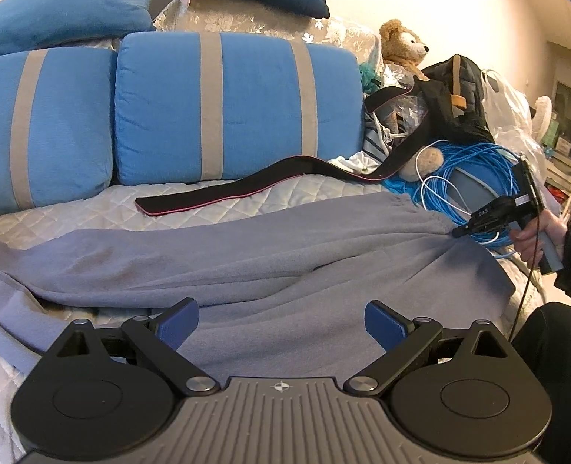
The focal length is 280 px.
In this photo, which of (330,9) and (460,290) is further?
(330,9)

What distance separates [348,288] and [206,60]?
1.589ft

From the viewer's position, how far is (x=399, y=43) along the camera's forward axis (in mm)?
793

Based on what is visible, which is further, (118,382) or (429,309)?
(429,309)

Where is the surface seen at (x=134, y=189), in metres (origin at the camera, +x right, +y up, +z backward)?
(-0.277, 0.080, -0.451)

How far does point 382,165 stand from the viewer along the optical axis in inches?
25.40

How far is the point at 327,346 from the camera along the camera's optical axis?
22.3 cm

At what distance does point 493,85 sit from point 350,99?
71.0 cm

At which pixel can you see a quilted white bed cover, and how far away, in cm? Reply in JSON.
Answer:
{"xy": [97, 208], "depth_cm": 38.5}

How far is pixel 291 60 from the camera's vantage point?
53.3cm

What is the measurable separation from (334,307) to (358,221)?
8.52 inches

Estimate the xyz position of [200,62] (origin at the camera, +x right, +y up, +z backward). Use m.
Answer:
(-0.164, 0.332, -0.449)

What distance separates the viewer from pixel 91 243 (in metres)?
0.296

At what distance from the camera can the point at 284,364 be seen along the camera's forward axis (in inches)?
8.02

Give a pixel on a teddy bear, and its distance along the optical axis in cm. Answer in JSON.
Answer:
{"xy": [402, 44], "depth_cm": 78.7}

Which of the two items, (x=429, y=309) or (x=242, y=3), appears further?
(x=242, y=3)

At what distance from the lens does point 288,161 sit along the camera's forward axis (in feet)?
1.825

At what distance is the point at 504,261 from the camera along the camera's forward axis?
450 millimetres

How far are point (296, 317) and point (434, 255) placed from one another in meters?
0.261
